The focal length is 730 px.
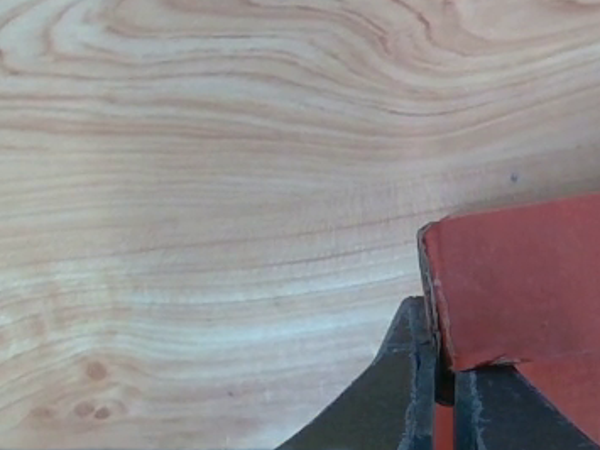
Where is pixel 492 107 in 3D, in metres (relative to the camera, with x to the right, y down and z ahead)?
(0.050, -0.031, 0.185)

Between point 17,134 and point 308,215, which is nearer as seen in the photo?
point 308,215

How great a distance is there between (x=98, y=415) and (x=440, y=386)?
131 millimetres

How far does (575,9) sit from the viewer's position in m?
0.181

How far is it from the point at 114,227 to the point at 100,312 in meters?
0.023

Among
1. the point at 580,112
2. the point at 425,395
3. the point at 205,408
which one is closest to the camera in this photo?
the point at 425,395

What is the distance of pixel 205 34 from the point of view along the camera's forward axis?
0.207 m

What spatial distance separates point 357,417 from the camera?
0.088 m

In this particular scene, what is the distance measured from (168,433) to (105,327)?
0.033 meters

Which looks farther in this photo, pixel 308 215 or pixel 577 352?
pixel 308 215

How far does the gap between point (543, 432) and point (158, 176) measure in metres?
0.148

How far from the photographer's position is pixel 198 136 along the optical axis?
8.11 inches

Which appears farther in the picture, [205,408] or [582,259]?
[205,408]

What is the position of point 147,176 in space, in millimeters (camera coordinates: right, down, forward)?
(-39, -13, 209)

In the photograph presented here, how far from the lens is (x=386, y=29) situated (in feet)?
0.636

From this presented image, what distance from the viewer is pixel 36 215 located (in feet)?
0.711

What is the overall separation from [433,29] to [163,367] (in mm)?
115

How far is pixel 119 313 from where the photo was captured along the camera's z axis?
209 mm

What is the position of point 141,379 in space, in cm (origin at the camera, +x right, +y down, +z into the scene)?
(-4.1, 4.1, 20.6)

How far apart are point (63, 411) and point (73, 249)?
44 millimetres

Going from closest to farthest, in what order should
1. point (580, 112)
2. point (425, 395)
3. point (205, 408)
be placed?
point (425, 395), point (580, 112), point (205, 408)

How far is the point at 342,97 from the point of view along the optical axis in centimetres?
19.6

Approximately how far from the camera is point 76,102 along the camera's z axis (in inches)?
8.49
